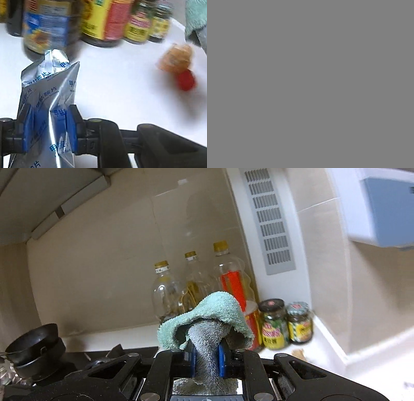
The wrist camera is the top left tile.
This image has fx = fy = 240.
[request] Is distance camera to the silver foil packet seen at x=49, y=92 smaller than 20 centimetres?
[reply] Yes
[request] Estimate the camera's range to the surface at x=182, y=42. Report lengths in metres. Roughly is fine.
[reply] 0.58 metres
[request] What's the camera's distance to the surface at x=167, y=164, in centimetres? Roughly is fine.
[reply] 7 centimetres
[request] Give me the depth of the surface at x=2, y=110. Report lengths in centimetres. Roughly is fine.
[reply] 32 centimetres
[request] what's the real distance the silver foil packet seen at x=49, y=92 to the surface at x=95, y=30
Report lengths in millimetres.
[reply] 354 millimetres
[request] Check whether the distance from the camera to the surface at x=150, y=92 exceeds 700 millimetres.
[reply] No
